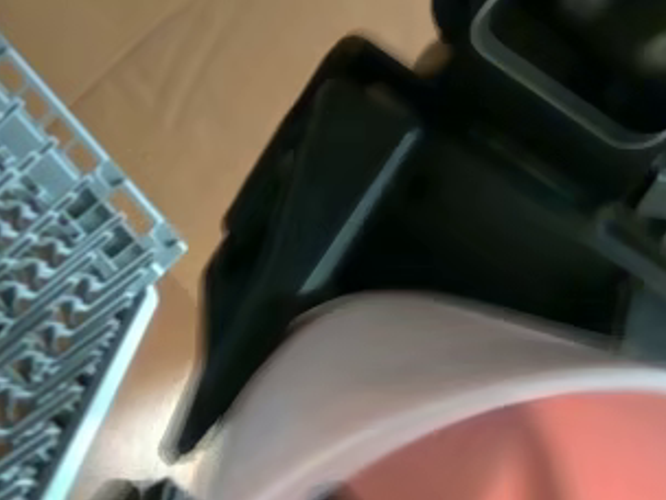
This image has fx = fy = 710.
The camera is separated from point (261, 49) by 33.6 inches.
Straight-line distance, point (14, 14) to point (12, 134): 7.3 inches.
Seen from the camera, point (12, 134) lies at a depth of 29.1 inches.
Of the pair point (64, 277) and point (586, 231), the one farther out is point (64, 277).
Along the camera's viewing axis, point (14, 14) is 32.4 inches out.
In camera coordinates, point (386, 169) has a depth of 5.8 inches.
